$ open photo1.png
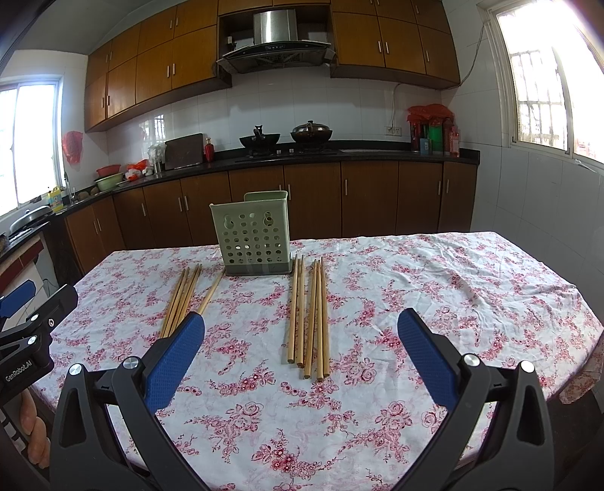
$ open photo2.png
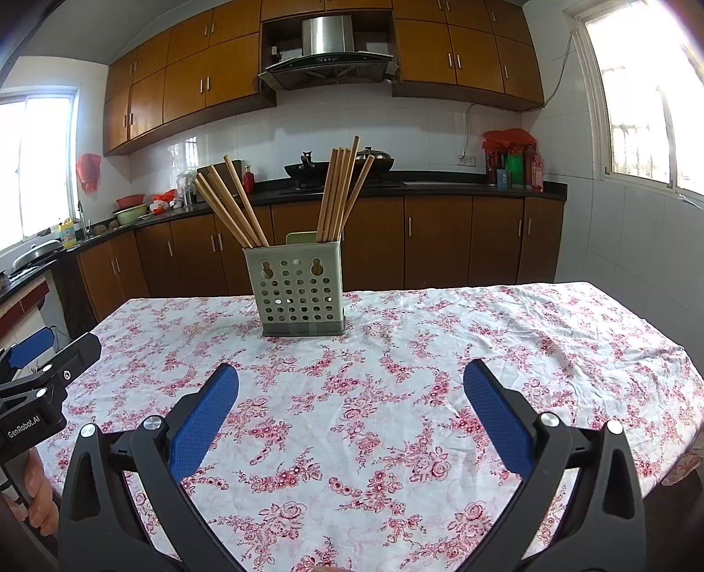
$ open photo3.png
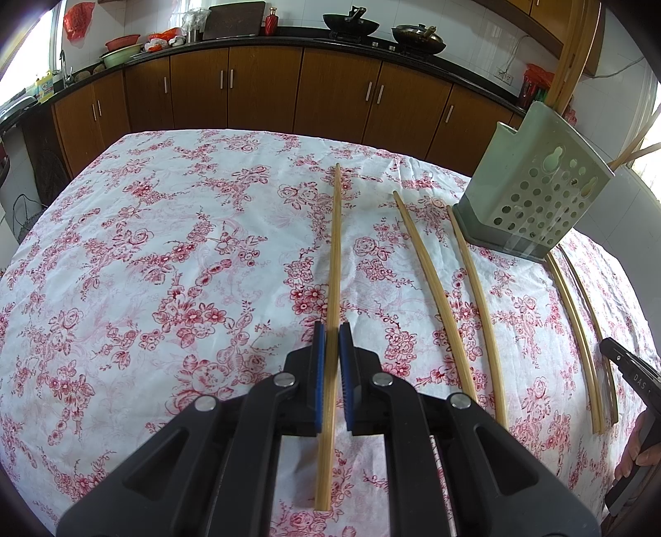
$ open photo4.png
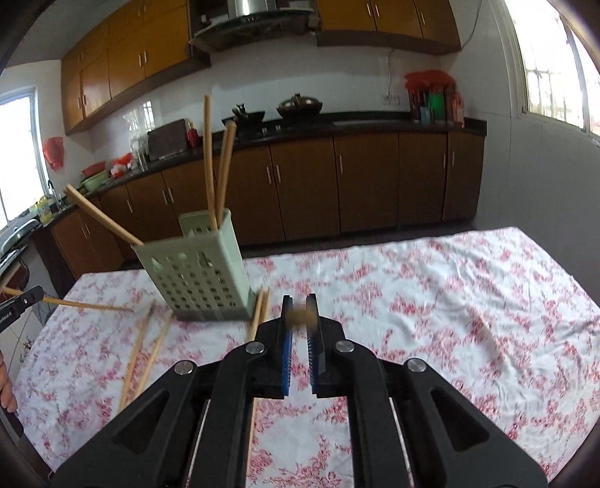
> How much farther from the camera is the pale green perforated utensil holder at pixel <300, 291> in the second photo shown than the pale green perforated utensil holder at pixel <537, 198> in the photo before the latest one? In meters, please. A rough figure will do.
0.2 m.
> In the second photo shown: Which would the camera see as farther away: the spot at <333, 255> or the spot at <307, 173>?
The spot at <307, 173>.
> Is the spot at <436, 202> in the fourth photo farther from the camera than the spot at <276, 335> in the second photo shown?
Yes.
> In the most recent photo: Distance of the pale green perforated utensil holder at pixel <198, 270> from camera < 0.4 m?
Yes.
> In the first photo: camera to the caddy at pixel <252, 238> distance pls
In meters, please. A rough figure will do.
Approximately 0.4 m.
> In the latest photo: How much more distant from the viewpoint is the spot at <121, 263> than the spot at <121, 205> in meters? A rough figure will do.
Approximately 0.2 m.
